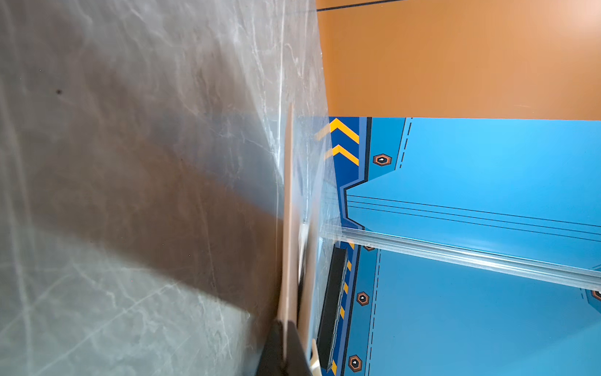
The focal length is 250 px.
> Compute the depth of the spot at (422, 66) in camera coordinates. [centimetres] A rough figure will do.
42
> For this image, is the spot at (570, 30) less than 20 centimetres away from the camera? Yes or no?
no
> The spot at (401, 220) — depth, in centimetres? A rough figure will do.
85
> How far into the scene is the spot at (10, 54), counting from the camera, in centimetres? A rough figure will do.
6
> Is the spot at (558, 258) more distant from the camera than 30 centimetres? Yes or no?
yes
